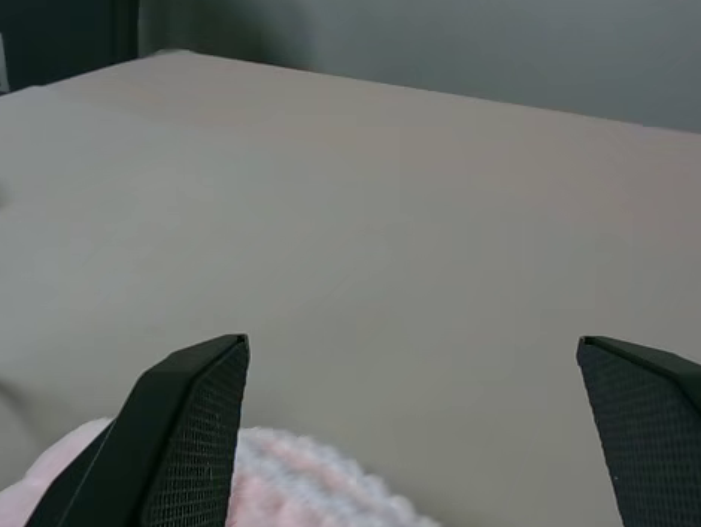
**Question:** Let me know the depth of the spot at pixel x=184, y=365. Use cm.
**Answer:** 8.0 centimetres

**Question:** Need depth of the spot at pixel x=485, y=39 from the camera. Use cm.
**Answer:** 84.6 centimetres

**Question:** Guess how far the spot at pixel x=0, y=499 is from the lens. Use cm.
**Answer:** 17.9 centimetres

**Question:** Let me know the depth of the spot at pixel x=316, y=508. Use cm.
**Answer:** 16.3 centimetres

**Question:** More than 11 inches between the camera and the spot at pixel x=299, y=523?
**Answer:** no

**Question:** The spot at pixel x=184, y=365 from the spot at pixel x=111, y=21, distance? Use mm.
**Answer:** 900 millimetres

